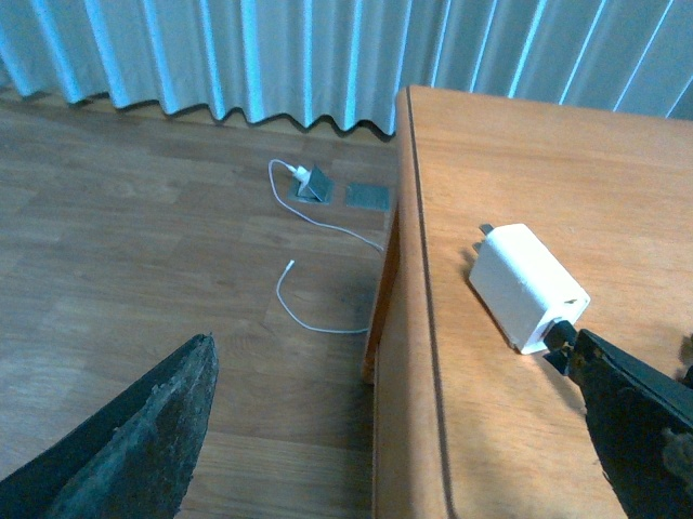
In the gripper's forward direction, the gap from the tips to the charger at <527, 291> measures 72 millimetres.
Compared with the fingertips, the charger at <527, 291> sits off to the side by 66 millimetres right.
